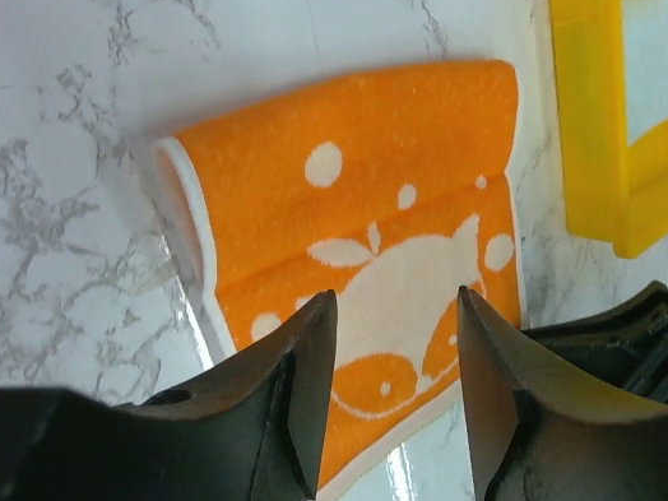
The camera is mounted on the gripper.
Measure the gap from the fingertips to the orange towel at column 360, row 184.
0.152 m.

